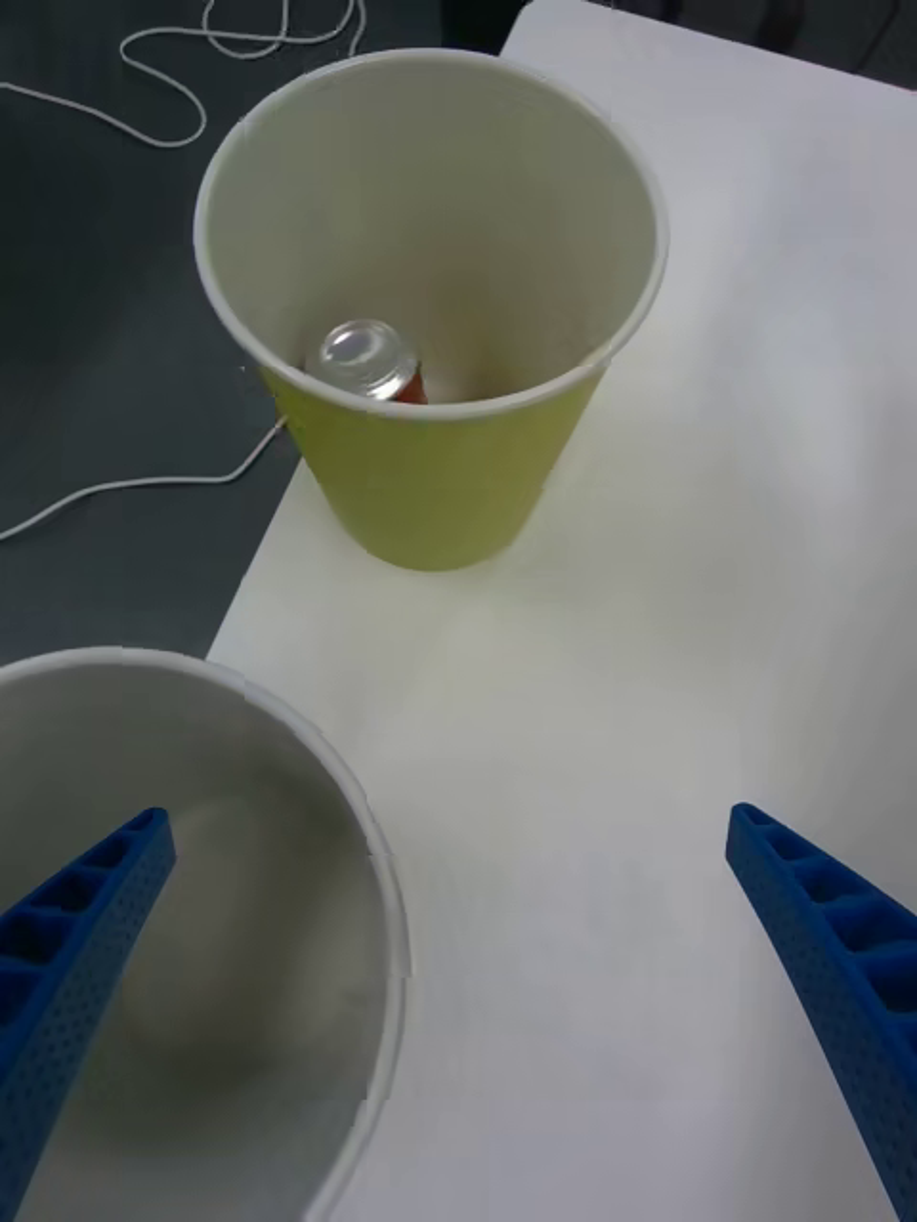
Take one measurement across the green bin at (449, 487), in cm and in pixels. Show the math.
Real size ≈ 21.8 cm
Edge pixels: (328, 68), (559, 457)
Size in pixels = √((559 − 328)² + (457 − 68)²) = 452 px
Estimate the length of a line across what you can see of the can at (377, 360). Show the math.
Real size ≈ 5.1 cm
Edge pixels: (320, 344), (419, 372)
Size in pixels = √((419 − 320)² + (372 − 344)²) = 103 px
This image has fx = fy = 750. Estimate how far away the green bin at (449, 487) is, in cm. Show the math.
Depth = focal length × real size / size in pixels = 750 × 21.8 / 452 = 36.2 cm
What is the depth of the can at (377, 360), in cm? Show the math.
Depth = focal length × real size / size in pixels = 750 × 5.1 / 103 = 37.1 cm
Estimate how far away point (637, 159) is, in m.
0.34
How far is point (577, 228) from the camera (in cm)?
39.2
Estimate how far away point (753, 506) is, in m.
0.55
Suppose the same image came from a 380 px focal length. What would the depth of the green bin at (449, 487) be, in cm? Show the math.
Depth = focal length × real size / size in pixels = 380 × 21.8 / 452 = 18.3 cm
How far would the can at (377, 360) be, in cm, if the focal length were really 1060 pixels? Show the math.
Depth = focal length × real size / size in pixels = 1060 × 5.1 / 103 = 52.5 cm
